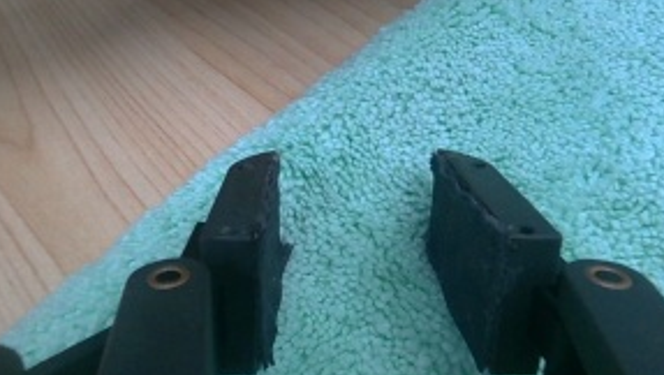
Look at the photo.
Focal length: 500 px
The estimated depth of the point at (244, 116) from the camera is 13.7 cm.
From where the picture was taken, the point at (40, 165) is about 13.5 cm away.
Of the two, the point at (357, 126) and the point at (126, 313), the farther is the point at (357, 126).
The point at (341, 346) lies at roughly 8.6 cm from the camera.
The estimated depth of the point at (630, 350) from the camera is 5.6 cm.
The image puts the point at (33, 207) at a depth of 12.9 cm.
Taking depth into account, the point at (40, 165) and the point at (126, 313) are 9.5 cm apart.
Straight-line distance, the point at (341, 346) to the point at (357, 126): 4.6 cm.
